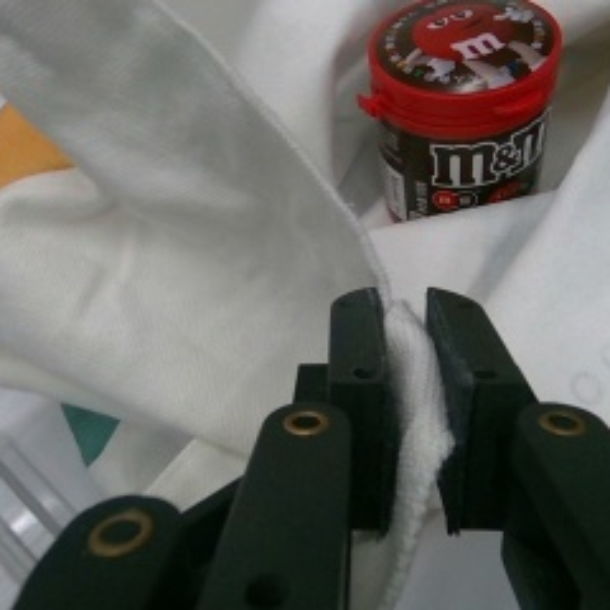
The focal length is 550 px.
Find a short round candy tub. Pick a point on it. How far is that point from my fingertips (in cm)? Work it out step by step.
Where the fingertips would meet: at (393, 341), depth ≈ 11.4 cm
Short round candy tub: at (461, 108), depth ≈ 16.9 cm
Forward = object depth - fingertip depth = 16.9 - 11.4 = 5.5 cm
Right of the fingertips ≈ 2.6 cm
Down from the fingertips ≈ -6.8 cm
Distance = √(forward² + right² + down²) = √(5.5² + 2.6² + (-6.8)²) = 9.1 cm
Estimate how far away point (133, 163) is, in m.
0.114
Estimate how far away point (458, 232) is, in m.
0.189
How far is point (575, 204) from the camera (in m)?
0.167
